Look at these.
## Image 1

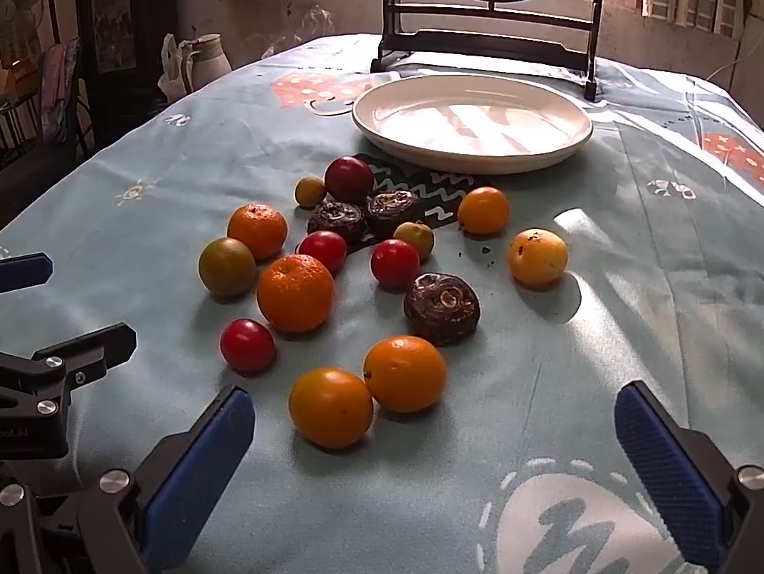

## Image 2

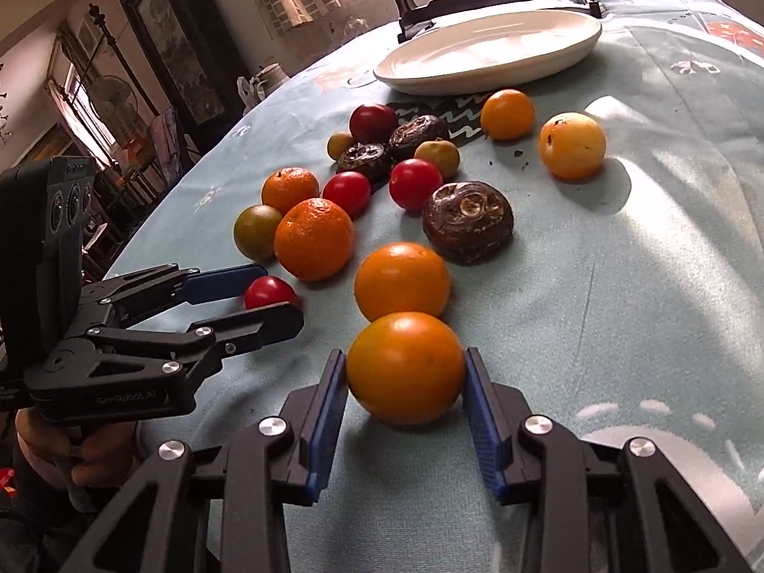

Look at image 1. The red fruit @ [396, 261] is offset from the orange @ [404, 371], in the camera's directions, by 1.0 cm left, 4.9 cm up and 7.3 cm forward.
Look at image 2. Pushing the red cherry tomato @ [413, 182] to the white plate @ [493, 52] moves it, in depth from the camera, farther
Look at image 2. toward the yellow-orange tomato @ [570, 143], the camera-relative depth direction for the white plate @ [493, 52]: closer
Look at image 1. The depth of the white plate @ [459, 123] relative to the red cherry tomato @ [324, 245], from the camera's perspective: farther.
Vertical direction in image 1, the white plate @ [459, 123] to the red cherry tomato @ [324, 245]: down.
